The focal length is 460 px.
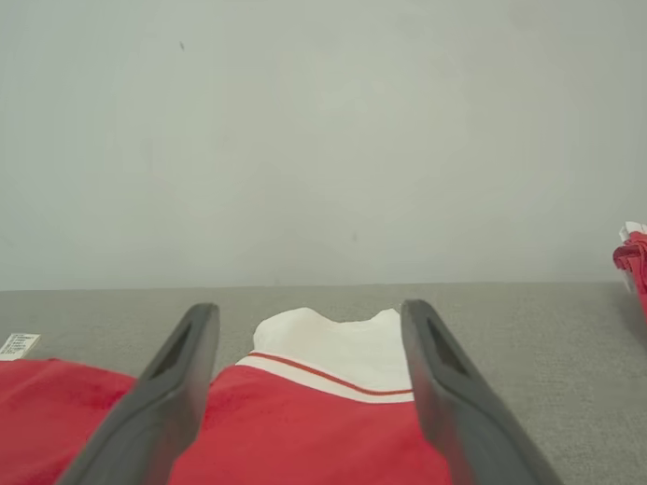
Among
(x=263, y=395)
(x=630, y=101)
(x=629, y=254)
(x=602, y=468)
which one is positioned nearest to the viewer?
(x=602, y=468)

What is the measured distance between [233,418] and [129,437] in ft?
0.681

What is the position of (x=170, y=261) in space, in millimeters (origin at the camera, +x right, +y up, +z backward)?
(-233, -29, -698)

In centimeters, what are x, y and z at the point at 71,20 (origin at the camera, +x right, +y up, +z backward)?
(-31.8, 28.0, -60.9)

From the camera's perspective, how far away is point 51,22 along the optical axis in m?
0.615

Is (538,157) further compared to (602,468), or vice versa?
(538,157)

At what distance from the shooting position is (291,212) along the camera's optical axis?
0.632 meters

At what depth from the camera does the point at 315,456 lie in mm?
234

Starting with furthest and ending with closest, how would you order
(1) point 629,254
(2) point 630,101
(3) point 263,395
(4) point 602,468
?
(2) point 630,101 → (1) point 629,254 → (3) point 263,395 → (4) point 602,468

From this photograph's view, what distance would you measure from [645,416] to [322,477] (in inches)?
7.37

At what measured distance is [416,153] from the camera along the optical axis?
0.576 meters

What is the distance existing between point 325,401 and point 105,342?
0.224 metres

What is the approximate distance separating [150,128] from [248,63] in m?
0.163

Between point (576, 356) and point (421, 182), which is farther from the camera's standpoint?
point (421, 182)

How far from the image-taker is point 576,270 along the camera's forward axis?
0.582 metres

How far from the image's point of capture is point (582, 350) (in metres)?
0.309

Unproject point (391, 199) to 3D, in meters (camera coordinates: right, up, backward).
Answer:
(0.088, 0.055, -0.600)

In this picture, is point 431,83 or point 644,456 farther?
point 431,83

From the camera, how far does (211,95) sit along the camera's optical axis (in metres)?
0.603

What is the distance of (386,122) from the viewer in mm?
572

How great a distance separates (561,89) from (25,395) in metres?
0.586

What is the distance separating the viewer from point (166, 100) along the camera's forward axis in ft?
2.025

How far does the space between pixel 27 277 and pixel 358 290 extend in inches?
24.46
